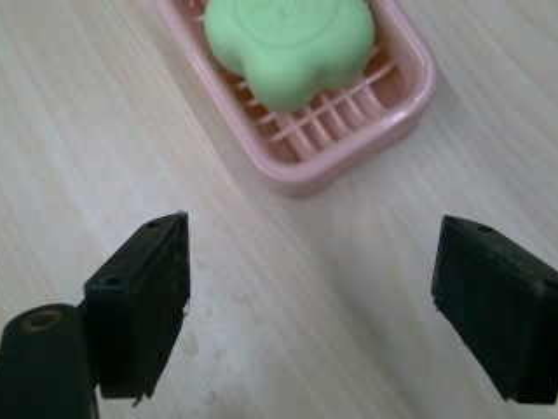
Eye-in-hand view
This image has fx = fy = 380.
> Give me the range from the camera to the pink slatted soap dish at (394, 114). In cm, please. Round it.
15cm
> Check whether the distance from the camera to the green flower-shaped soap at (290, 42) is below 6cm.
no
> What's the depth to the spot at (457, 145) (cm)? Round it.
18cm
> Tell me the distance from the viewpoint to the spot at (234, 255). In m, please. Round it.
0.18m
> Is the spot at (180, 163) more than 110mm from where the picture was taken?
yes
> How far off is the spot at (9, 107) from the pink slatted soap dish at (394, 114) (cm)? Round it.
20cm
